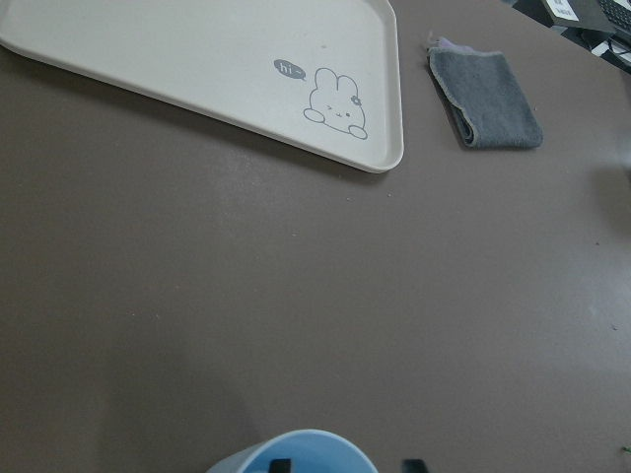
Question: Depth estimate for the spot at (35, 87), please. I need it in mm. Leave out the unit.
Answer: 271

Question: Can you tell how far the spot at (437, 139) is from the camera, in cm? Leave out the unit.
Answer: 43.4

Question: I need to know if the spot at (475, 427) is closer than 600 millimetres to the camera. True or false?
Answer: true

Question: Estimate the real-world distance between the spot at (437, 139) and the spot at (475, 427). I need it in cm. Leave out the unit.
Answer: 25.2

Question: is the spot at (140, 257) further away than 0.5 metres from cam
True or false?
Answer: false

